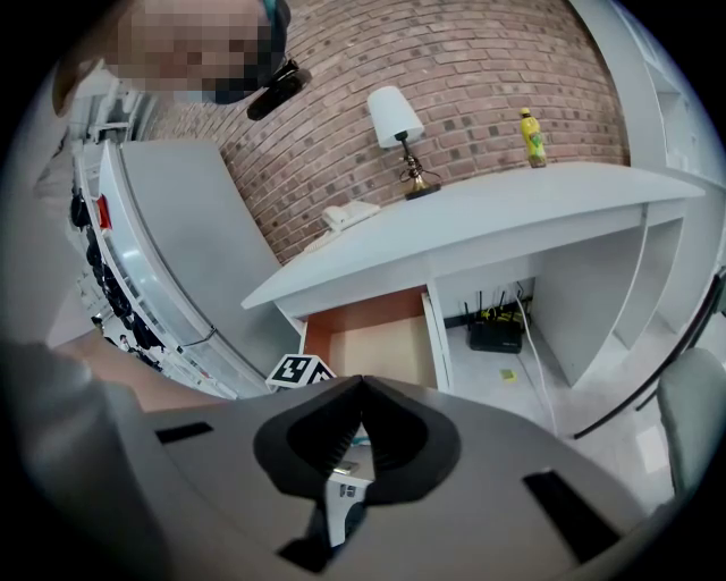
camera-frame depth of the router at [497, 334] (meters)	0.726
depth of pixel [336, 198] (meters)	0.706
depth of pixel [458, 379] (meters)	0.686
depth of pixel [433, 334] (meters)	0.261
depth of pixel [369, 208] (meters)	0.540
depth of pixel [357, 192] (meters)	0.680
